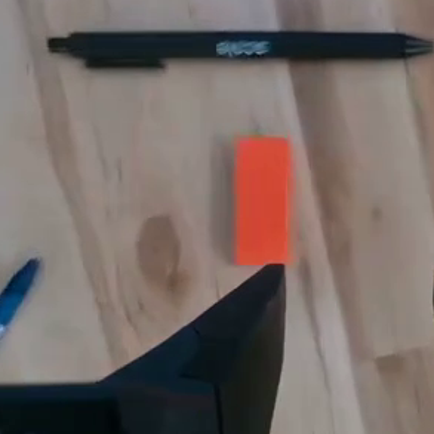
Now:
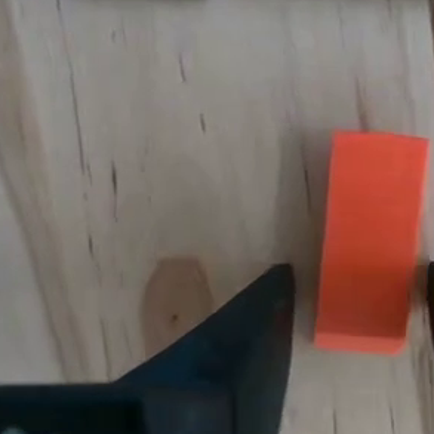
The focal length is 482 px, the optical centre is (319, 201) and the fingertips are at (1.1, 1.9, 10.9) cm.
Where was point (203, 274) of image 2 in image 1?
[172, 225]
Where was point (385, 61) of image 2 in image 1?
[266, 99]
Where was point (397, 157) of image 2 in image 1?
[272, 149]
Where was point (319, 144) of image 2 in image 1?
[231, 143]
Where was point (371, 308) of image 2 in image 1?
[267, 241]
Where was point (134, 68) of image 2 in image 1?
[129, 110]
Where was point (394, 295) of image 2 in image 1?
[277, 227]
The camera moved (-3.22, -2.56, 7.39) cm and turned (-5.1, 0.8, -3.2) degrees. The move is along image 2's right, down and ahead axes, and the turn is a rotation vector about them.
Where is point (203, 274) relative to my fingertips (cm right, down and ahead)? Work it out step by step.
Same point in image 1: (172, 225)
Lens distortion: small
Without the rotation = (172, 225) rotated by (5.1, -0.8, 3.2) degrees = (165, 174)
Disparity in y = 174 - 274 = -100 px
Pixels from centre = 174 - 201 = -27 px
Depth = (focal length · move down - pixels from centre · move ahead) / disparity = (482 · (-2.56) - (-27) · 7.39) / (-100) = (-1233.92 - (-199.53)) / (-100) = -1034.39 / (-100) = 10.3 cm
Right of the camera = (x - centre x) · depth / focal length = (203 - 319) · 10.3 / 482 = -2.5 cm
Down from the camera = (y - centre y) · depth / focal length = (274 - 201) · 10.3 / 482 = 1.6 cm
Offset = (right, down, depth) - fingertips = (-2.5, 1.6, 10.3) - (1.1, 1.9, 10.9) = (-3.6, -0.3, -0.6) cm
Would the fingertips close on that exact spot? maybe
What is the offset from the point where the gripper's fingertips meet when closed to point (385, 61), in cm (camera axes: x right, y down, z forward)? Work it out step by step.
Same point in image 1: (266, 99)
Lens distortion: small
Without the rotation = (266, 99) rotated by (5.1, -0.8, 3.2) degrees = (265, 50)
Disparity in x = 265 - 385 = -120 px
Pixels from centre = 265 - 319 = -54 px
Depth = (focal length · move right - pixels from centre · move ahead) / disparity = (482 · (-3.22) - (-54) · 7.39) / (-120) = (-1552.04 - (-399.06)) / (-120) = -1152.98 / (-120) = 9.6 cm
Right of the camera = (x - centre x) · depth / focal length = (385 - 319) · 9.6 / 482 = 1.3 cm
Down from the camera = (y - centre y) · depth / focal length = (61 - 201) · 9.6 / 482 = -2.8 cm
Offset = (right, down, depth) - fingertips = (1.3, -2.8, 9.6) - (1.1, 1.9, 10.9) = (0.2, -4.7, -1.3) cm
Would the fingertips close on that exact spot? no
